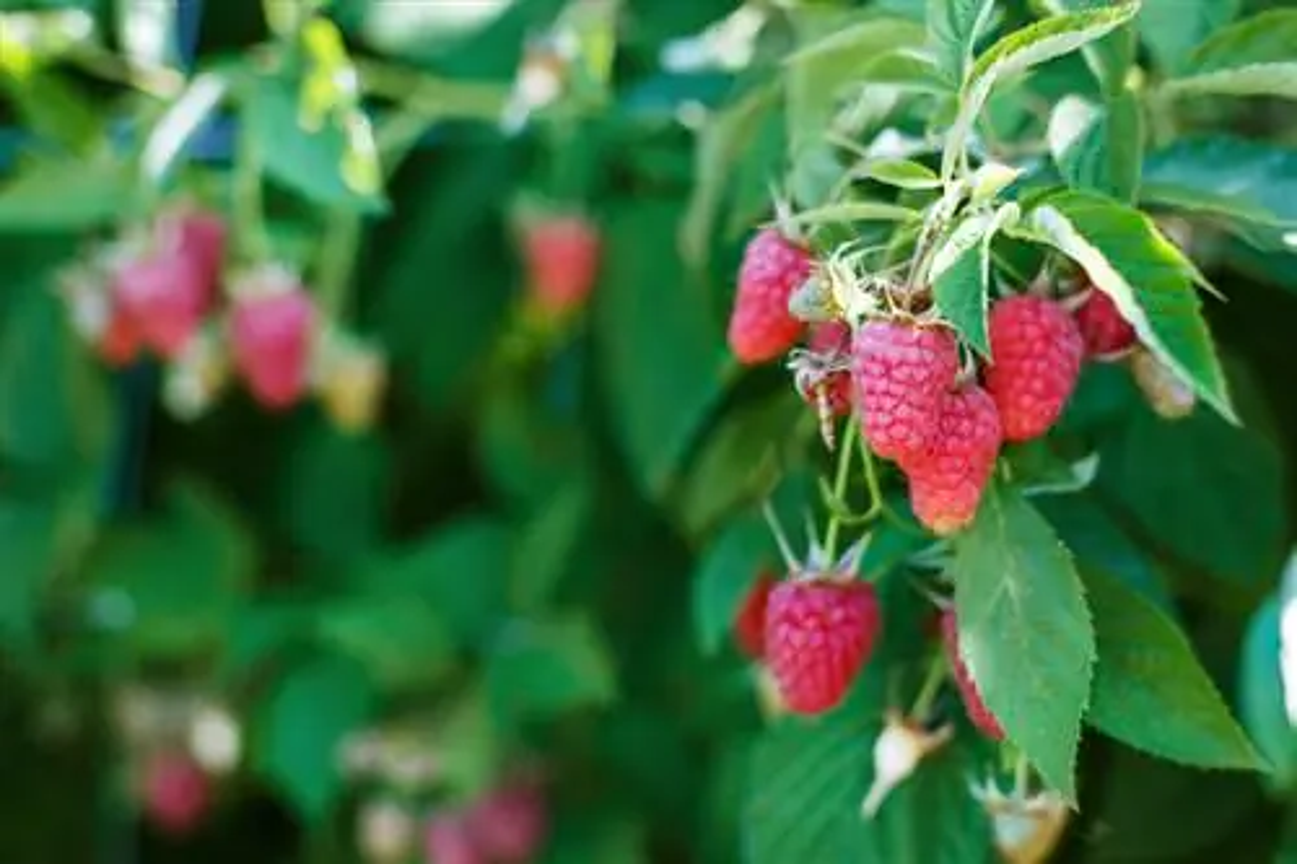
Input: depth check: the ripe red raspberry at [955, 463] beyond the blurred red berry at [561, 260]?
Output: No.
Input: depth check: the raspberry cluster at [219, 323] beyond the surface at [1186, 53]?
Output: Yes.
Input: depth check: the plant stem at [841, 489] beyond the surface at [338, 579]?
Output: No.
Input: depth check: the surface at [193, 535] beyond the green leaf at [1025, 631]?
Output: Yes.
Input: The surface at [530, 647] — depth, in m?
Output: Maybe 0.94 m.
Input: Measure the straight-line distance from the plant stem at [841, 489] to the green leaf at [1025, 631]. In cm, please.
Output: Looks like 5 cm.
